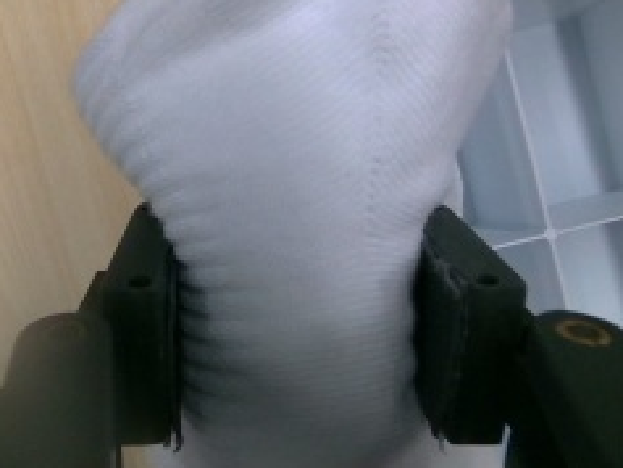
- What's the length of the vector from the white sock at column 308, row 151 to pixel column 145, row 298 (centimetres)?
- 3.0cm
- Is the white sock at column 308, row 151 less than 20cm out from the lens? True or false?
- True
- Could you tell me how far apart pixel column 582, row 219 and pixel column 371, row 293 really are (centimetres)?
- 14.1cm
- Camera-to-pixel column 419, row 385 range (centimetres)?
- 9.1cm
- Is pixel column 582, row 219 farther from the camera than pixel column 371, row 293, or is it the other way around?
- Pixel column 582, row 219
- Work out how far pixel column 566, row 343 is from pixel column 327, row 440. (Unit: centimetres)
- 3.9cm
